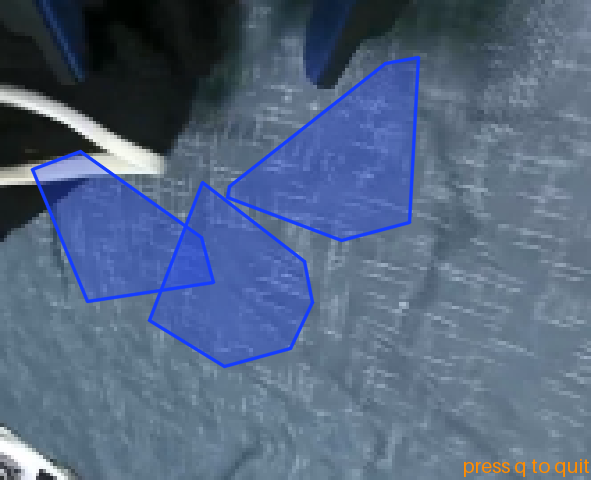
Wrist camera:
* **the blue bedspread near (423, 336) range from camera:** 7.2 inches
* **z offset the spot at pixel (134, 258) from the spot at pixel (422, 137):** 2.6 inches
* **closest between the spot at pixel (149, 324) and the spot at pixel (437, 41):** the spot at pixel (437, 41)
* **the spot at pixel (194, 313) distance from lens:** 8.6 inches
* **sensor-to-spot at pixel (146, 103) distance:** 4.8 inches
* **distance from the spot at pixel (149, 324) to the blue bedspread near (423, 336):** 5.5 inches
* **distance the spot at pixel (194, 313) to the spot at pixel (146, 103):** 4.8 inches
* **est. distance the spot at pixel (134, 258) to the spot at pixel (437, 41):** 6.5 inches
